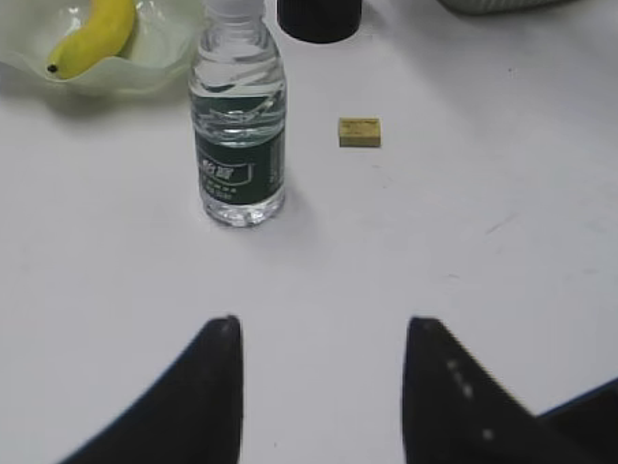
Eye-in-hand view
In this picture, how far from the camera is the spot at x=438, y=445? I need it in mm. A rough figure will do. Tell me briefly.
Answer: 95 millimetres from the camera.
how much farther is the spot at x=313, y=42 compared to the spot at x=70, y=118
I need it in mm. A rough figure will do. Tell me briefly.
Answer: Depth difference is 80 millimetres.
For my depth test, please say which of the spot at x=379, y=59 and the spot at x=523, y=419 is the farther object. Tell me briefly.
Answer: The spot at x=379, y=59, it's more distant.
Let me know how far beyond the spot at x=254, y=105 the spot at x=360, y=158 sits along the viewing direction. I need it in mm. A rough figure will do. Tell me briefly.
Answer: My estimate is 126 millimetres.
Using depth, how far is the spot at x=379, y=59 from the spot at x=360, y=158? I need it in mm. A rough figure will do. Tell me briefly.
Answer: Best guess: 129 millimetres.
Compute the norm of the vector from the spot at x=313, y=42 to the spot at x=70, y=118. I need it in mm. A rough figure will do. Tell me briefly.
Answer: Looks like 222 millimetres.
